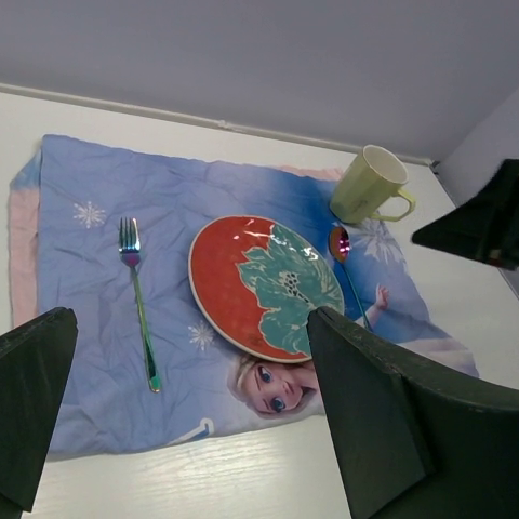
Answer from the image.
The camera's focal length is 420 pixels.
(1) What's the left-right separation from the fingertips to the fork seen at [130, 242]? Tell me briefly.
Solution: Roughly 87 mm to the left.
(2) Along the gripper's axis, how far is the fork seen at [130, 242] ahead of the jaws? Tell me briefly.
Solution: 260 mm ahead.
